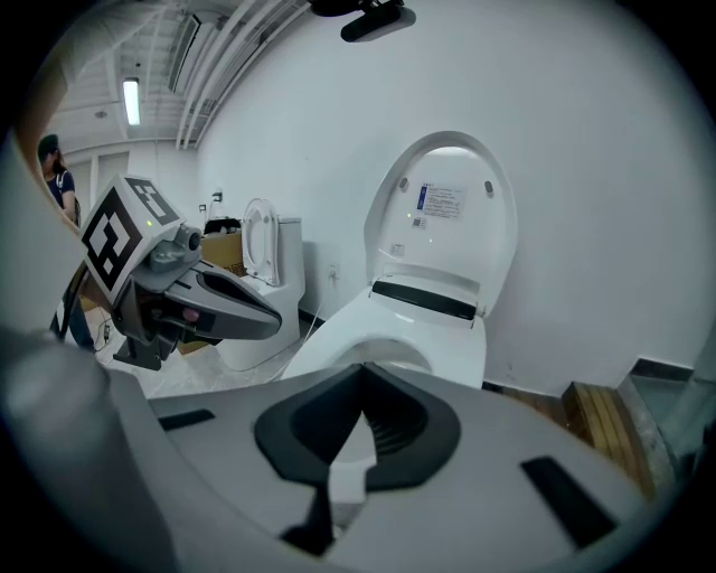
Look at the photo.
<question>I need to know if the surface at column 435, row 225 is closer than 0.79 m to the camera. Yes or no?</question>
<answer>Yes.</answer>
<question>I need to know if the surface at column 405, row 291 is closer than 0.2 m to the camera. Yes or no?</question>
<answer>No.</answer>
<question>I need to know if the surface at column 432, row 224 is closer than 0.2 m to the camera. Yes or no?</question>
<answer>No.</answer>
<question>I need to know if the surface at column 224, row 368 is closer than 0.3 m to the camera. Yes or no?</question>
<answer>No.</answer>
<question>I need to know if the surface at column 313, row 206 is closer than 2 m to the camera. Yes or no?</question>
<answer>Yes.</answer>
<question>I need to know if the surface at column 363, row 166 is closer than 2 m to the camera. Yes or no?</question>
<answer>Yes.</answer>
